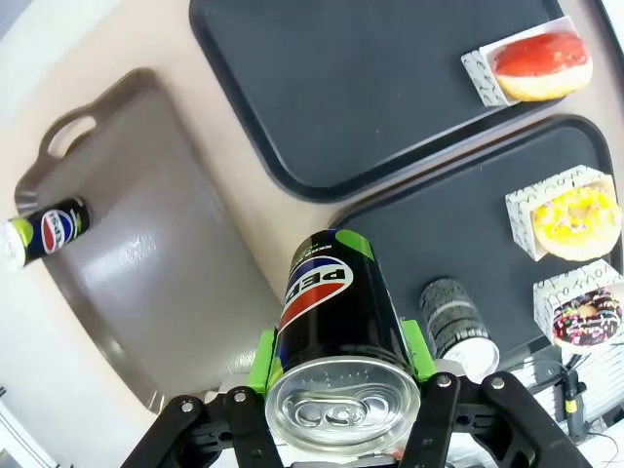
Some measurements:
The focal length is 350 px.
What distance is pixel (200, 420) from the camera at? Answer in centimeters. 9.2cm
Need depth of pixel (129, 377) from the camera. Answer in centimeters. 44.0cm
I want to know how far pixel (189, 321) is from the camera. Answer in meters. 0.402m
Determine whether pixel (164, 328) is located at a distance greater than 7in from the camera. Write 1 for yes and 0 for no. 1
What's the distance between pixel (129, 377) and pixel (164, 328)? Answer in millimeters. 121mm
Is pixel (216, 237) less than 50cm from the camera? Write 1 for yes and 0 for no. 1
